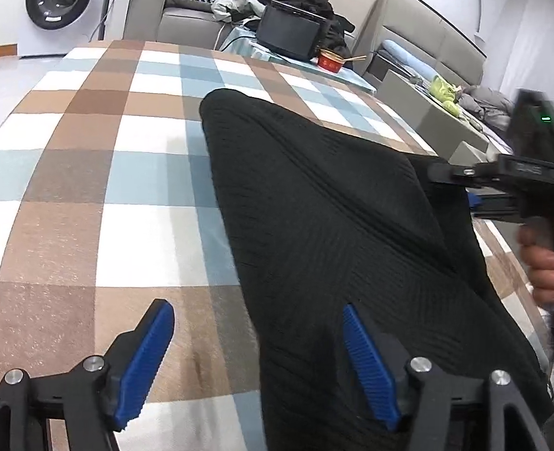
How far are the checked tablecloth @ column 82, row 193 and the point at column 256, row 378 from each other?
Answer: Somewhere around 0.181 m.
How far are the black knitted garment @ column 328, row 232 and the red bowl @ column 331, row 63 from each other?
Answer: Somewhere around 1.358 m.
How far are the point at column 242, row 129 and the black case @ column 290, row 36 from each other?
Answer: Somewhere around 1.217 m.
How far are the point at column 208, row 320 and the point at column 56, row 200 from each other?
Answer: Somewhere around 0.145 m.
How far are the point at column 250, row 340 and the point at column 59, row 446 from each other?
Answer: Somewhere around 0.128 m.
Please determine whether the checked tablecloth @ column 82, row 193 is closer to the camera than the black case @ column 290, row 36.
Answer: yep
